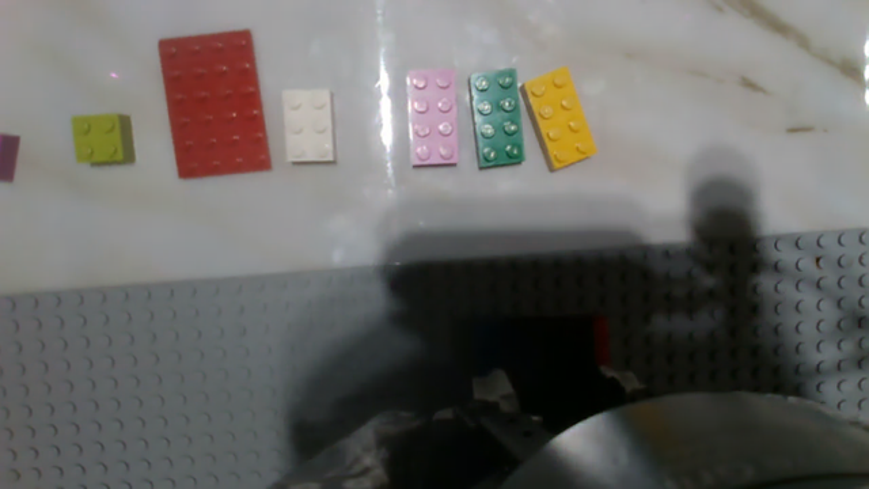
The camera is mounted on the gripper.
est. distance the pink brick at column 433, row 118 to the lime square at column 103, row 137 ... 11.2 centimetres.
object width the red plate ... 3.2 centimetres.
the pink brick max extent ... 3.2 centimetres.
the red plate span ... 4.8 centimetres.
the pink brick span across ... 1.6 centimetres.
